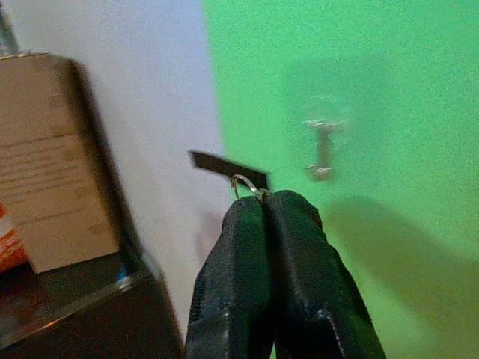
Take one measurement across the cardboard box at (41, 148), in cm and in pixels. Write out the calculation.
True size ≈ 37.8 cm
Edges: (17, 57), (72, 263)
Apparent size = √((72 - 17)² + (263 - 57)²) = 213 px
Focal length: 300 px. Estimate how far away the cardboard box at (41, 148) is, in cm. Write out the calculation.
Distance = focal length · true size / apparent size = 300 · 37.8 / 213 = 53.2 cm
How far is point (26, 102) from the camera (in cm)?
49.8
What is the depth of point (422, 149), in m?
0.098
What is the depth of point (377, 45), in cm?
10.0
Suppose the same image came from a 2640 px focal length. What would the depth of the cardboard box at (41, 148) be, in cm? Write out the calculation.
Distance = focal length · true size / apparent size = 2640 · 37.8 / 213 = 468.5 cm
